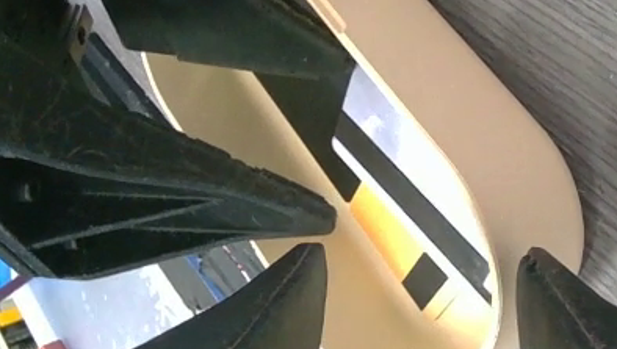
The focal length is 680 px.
Question: How much farther off is the point at <184, 49> than the point at <595, 185> in inches?
Answer: 2.4

Question: What's the additional depth of the point at <481, 161> compared with the point at <270, 304> in inches?
Answer: 1.9

Question: Estimate the distance from the camera to the point at <104, 107>. Give it in inches.
Answer: 6.3

Question: Given the point at <188, 299> and the point at <356, 323>, return the one closer to the camera.
Answer: point at <356, 323>

Question: how far the point at <104, 107> from the point at <481, 161>
Give it in inches.
Answer: 3.4

